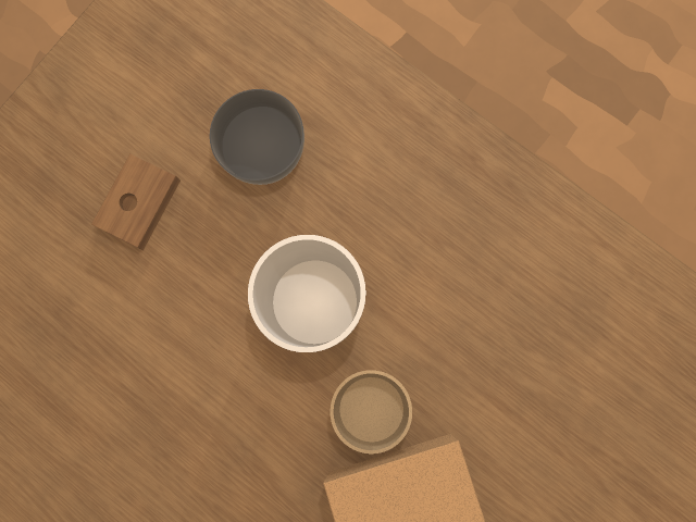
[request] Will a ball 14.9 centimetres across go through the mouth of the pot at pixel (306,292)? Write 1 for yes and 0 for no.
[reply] 0
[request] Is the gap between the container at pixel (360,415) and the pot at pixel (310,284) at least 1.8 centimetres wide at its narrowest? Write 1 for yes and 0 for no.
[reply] 1
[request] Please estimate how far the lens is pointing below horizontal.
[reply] approximately 81°
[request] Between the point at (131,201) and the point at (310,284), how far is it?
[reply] approximately 19.4 centimetres
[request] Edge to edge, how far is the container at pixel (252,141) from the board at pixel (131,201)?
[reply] approximately 4.4 centimetres
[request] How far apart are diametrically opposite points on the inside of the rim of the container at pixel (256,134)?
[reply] approximately 8.7 centimetres
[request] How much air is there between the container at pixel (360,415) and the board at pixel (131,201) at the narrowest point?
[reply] approximately 23.4 centimetres
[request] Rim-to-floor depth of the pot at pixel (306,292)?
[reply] approximately 8.4 centimetres
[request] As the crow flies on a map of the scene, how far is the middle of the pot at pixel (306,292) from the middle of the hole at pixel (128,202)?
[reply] approximately 20.4 centimetres
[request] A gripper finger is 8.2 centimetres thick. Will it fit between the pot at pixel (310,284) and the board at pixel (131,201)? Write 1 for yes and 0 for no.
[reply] 1
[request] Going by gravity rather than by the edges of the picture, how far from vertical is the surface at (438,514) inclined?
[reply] approximately 90°
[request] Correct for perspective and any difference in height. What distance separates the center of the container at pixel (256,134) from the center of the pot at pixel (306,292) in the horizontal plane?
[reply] approximately 16.4 centimetres
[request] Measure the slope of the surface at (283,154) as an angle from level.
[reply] approximately 0°
